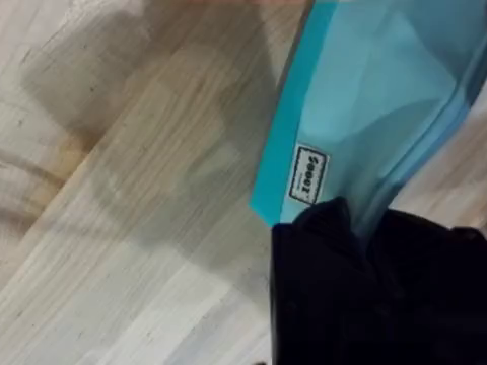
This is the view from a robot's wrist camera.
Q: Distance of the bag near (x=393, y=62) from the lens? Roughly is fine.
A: Depth: 19 centimetres.
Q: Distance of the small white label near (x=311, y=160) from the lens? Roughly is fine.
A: Depth: 20 centimetres.
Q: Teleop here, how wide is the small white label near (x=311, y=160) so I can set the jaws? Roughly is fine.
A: roughly 2 centimetres
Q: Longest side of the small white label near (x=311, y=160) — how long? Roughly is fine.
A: Roughly 3 centimetres at its longest.
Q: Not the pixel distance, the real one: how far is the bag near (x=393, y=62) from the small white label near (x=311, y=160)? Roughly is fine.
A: Close to 7 centimetres.
